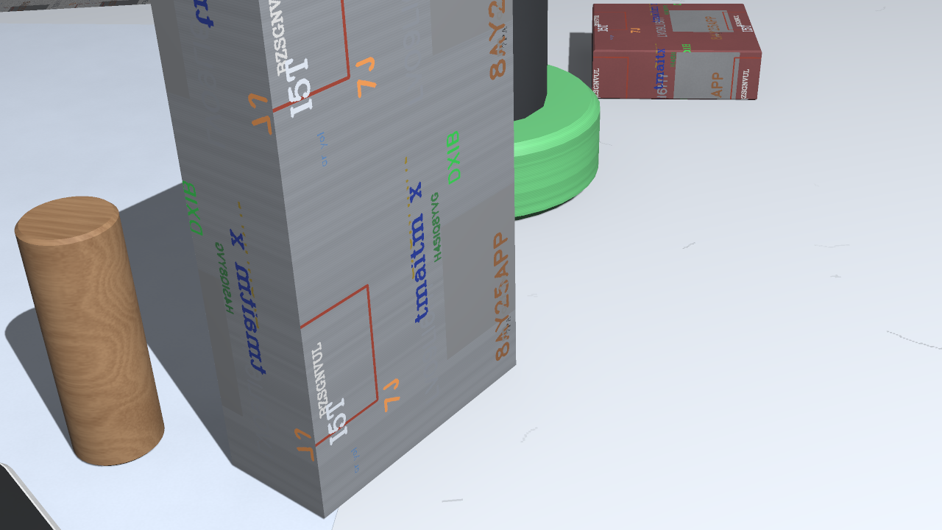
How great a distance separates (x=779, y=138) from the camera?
527mm

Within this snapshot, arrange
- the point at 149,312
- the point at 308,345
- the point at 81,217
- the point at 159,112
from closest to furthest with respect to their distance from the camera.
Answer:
the point at 308,345
the point at 81,217
the point at 149,312
the point at 159,112

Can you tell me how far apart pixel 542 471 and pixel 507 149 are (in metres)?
0.10

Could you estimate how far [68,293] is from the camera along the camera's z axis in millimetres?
306

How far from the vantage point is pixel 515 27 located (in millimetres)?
445

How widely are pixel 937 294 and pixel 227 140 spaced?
0.27 metres

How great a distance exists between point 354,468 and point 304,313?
6.0 cm

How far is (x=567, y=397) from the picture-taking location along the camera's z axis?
0.36 metres

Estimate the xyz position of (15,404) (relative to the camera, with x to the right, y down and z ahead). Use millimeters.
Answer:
(-148, 45, 366)

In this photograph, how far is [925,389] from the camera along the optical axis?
360 mm

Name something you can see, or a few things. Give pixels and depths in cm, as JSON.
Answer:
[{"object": "cylinder", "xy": [92, 327], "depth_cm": 31.3}]

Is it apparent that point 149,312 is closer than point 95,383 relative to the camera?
No

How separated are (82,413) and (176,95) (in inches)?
4.26

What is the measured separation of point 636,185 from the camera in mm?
490

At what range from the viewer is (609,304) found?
40.8 cm

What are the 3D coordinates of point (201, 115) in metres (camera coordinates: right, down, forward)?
(-0.065, -0.036, 0.270)

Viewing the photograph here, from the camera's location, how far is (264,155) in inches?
10.29

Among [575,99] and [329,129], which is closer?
[329,129]
